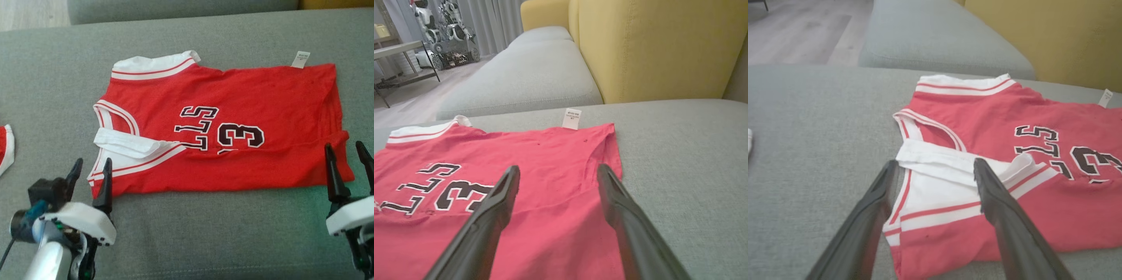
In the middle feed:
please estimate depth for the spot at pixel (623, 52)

Maybe 49.2 cm.

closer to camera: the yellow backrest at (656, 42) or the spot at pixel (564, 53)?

The yellow backrest at (656, 42), by the look of it.

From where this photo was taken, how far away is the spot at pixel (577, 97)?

That's 59.8 cm.

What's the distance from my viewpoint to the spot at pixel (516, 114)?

I'd say 43.6 cm.

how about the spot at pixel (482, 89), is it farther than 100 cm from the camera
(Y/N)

N

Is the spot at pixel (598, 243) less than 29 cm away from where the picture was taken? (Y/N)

Y

